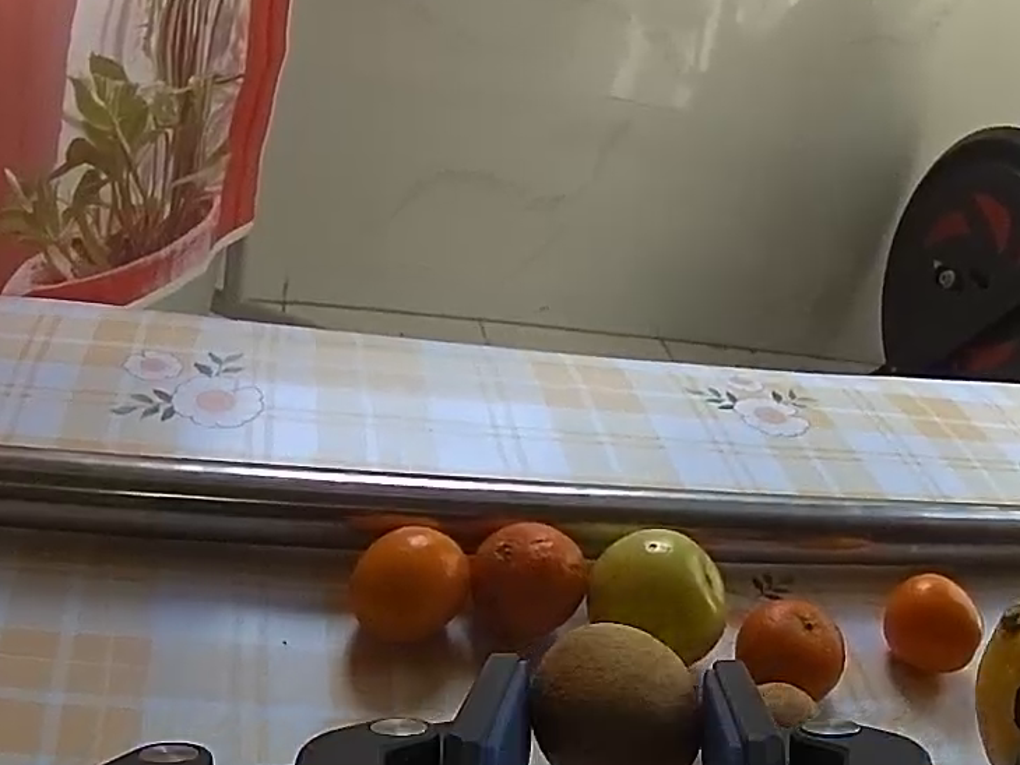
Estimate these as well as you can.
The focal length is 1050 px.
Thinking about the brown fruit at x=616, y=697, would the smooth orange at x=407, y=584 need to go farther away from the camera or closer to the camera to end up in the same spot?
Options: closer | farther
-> closer
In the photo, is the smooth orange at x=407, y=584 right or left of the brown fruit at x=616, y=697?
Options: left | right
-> left
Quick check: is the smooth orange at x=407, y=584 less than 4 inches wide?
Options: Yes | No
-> Yes
